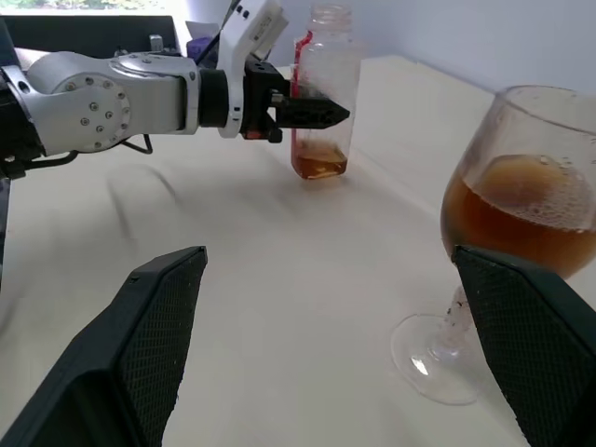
If paint floods the photo upward from the bottom, does the bottle at (326, 72) stay clear of it longer than the drink? yes
If you cropped rows off the bottom of the photo one at a time, which of the bottle at (326, 72) or the drink would disappear first? the drink
